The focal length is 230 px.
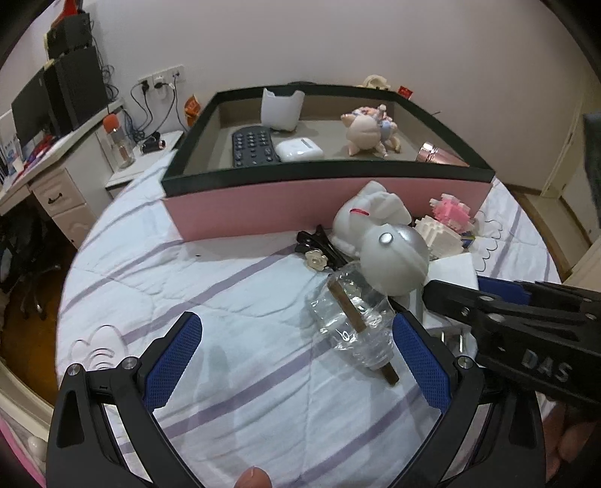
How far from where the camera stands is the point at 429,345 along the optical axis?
0.243 feet

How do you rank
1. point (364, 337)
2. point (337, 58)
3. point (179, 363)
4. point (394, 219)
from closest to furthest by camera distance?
point (179, 363) < point (364, 337) < point (394, 219) < point (337, 58)

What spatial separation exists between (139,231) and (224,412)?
0.545 feet

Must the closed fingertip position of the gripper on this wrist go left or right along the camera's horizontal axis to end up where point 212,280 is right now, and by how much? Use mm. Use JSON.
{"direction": "left", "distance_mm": 55}

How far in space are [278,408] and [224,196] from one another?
0.430 ft

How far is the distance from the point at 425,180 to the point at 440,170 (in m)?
0.016

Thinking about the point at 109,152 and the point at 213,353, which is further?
the point at 109,152

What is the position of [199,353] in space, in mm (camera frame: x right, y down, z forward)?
(-56, 63, 117)

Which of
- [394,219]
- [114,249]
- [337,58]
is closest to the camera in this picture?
[394,219]

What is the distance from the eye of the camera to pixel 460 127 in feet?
3.436

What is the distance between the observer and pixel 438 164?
5.50 inches

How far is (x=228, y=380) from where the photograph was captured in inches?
4.29

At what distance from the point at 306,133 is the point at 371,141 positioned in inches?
3.72

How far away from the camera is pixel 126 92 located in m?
0.719

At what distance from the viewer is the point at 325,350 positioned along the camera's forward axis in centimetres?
12.1

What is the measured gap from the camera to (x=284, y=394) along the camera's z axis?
105mm

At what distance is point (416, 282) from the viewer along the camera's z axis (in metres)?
0.115

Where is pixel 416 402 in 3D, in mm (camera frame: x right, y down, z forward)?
(70, 89, 97)

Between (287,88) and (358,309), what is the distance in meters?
0.311

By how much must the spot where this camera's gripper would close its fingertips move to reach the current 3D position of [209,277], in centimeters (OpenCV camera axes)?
(-5.9, -1.4, 2.0)

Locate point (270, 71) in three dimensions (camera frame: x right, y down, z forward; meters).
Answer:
(-0.109, -0.787, 0.818)

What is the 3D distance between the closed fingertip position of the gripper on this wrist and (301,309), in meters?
0.009

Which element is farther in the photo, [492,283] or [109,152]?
[109,152]

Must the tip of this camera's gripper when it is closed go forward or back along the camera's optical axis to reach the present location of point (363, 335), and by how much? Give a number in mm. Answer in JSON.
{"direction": "back", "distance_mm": 20}

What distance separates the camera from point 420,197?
0.159 meters

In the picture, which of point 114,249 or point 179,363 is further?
point 114,249

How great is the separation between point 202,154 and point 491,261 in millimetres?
301
